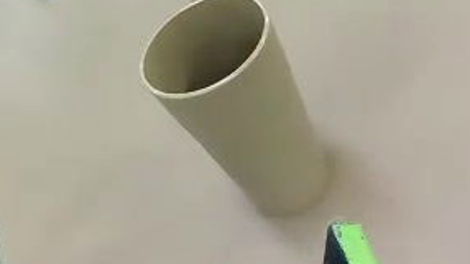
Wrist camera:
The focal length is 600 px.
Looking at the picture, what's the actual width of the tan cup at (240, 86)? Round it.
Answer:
Maybe 3 inches.
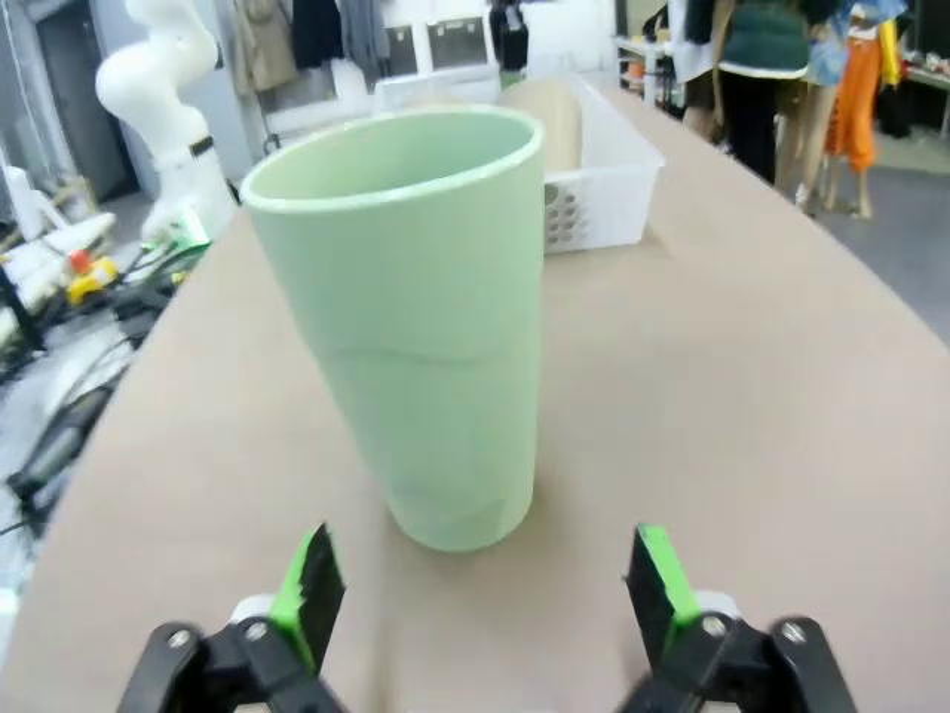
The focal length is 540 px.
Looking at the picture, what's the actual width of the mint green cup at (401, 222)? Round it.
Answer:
Maybe 3 inches.
